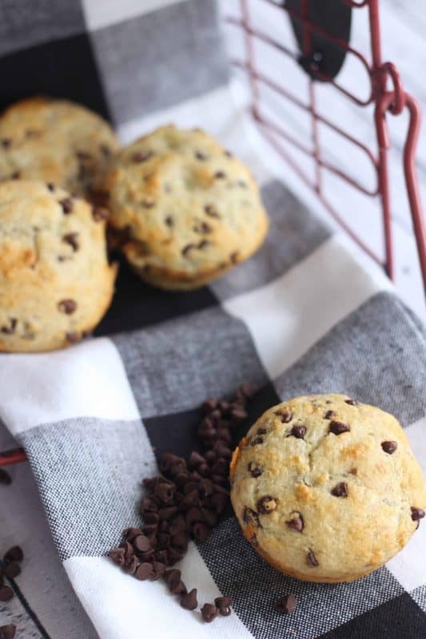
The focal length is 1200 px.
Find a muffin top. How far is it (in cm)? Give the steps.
Position in the image: (327, 487)
Endpoints: (234, 455), (418, 519)
Apparent size = √((418 - 234)² + (519 - 455)²) = 195 px
Real size ≈ 6.7 cm
Depth = focal length · real size / apparent size = 1200 · 6.7 / 195 = 41.2 cm
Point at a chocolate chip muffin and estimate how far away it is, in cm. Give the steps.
Position in the image: (183, 208)
Endpoints: (129, 147), (232, 265)
Apparent size = √((232 - 129)² + (265 - 147)²) = 157 px
Real size ≈ 6.7 cm
Depth = focal length · real size / apparent size = 1200 · 6.7 / 157 = 51.2 cm
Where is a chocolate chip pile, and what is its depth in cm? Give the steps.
Position in the image: (185, 505)
Endpoints: (155, 580), (244, 383)
Apparent size = √((244 - 155)² + (580 - 383)²) = 216 px
Real size ≈ 8.1 cm
Depth = focal length · real size / apparent size = 1200 · 8.1 / 216 = 45.0 cm
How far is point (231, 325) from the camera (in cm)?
51.6
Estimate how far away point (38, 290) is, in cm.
47.6
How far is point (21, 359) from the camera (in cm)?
47.7
